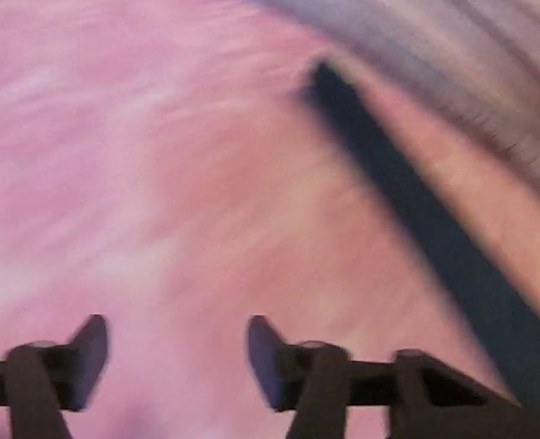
Prompt: Does the gap between the lens and the surface at <299, 238> exceed 20 cm? Format: JSON
Response: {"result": true}

Prompt: Does the camera see the surface at <123, 16> at a greater distance than the surface at <396, 106>? Format: JSON
Response: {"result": false}

Prompt: The surface at <528, 267> and the surface at <362, 108>: which of them is farther from the lens? Format: JSON
Response: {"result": "surface at <528, 267>"}

Prompt: How much distance lies between the surface at <362, 108> and the surface at <528, 267>, point to point in centimetres? Format: JSON
Response: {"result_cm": 30.7}

Prompt: Find the distance between the surface at <40, 192> and the camera. (Unit: centimetres) Format: JSON
Response: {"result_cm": 26.5}

